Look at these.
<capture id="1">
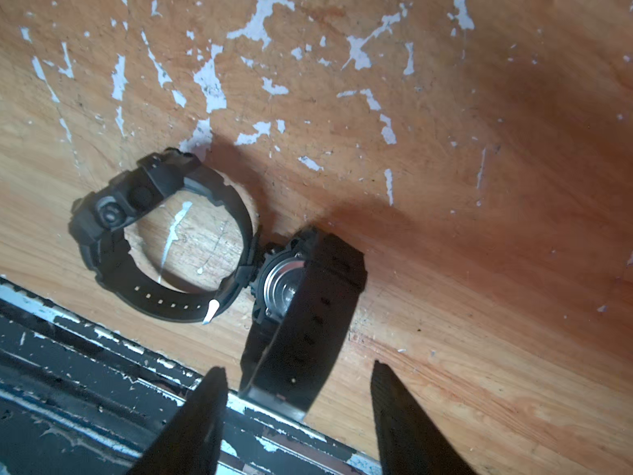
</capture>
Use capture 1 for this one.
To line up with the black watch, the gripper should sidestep left.
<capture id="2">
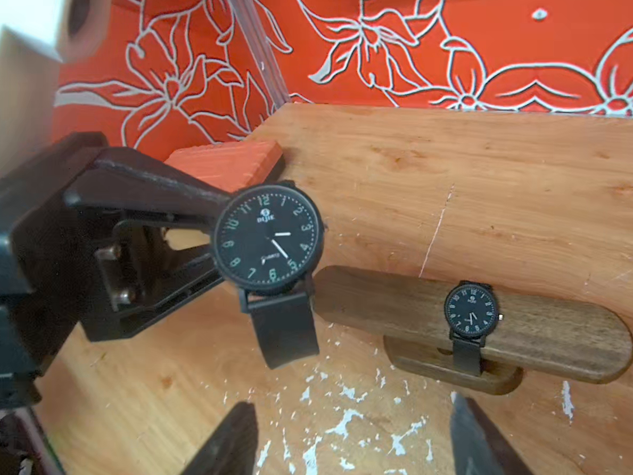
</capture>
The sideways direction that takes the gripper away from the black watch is left.
